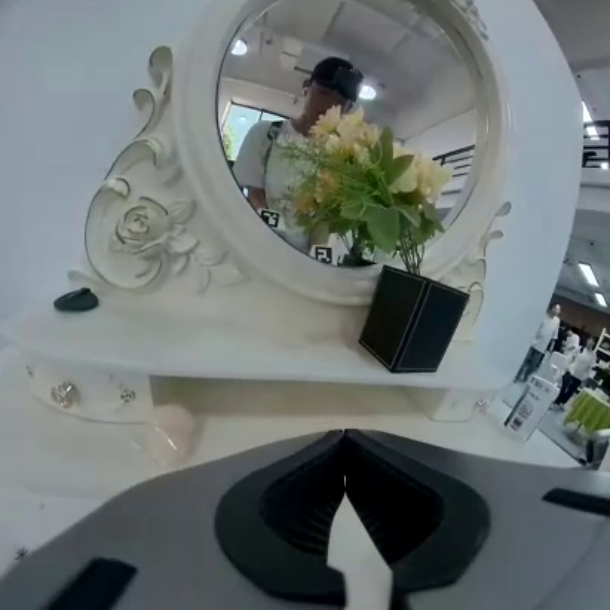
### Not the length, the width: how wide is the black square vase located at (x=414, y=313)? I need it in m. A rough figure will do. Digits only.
0.11

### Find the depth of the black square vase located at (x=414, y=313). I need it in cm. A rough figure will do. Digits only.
24

